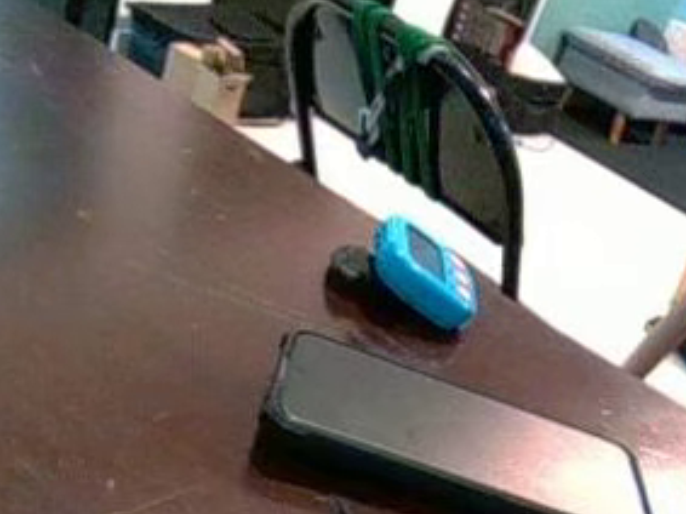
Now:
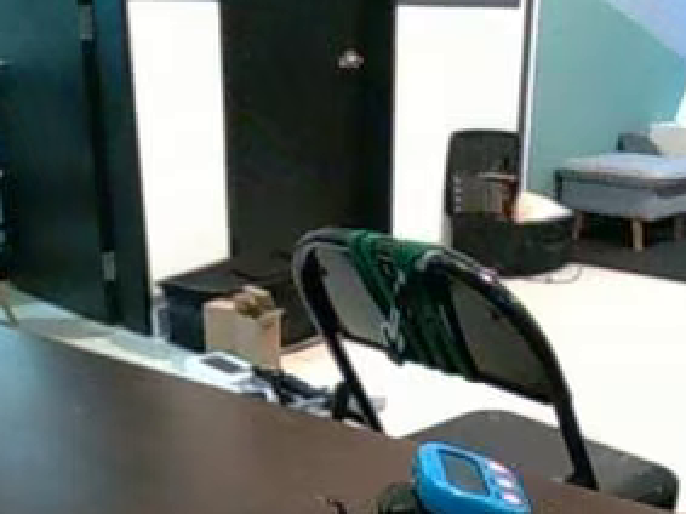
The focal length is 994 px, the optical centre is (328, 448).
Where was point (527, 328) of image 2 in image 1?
[506, 161]
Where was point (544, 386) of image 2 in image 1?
[500, 225]
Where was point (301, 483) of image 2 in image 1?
[255, 216]
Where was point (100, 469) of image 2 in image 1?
[49, 134]
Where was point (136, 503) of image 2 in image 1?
[82, 178]
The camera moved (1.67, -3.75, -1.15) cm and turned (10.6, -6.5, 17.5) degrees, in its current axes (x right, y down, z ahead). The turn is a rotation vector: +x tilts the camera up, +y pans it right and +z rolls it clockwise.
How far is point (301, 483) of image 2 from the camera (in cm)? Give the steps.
Same point in image 1: (255, 216)
Lens distortion: small
Without the rotation = (255, 216) rotated by (-10.6, 6.5, -17.5) degrees = (330, 417)
Parallax in y = 417 - 483 = -66 px
Pixels from centre = 417 - 448 = -31 px
Depth = (focal length * move down - pixels from centre * move ahead) / parallax = (994 * (-3.75) - (-31) * (-1.15)) / (-66) = (-3727.5 - 35.65) / (-66) = -3763.15 / (-66) = 57.0 cm
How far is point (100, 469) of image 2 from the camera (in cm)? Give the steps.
Same point in image 1: (49, 134)
Lens distortion: small
Without the rotation = (49, 134) rotated by (-10.6, 6.5, -17.5) degrees = (124, 405)
Parallax in y = 405 - 469 = -64 px
Pixels from centre = 405 - 448 = -43 px
Depth = (focal length * move down - pixels from centre * move ahead) / parallax = (994 * (-3.75) - (-43) * (-1.15)) / (-64) = (-3727.5 - 49.45) / (-64) = -3776.95 / (-64) = 59.0 cm
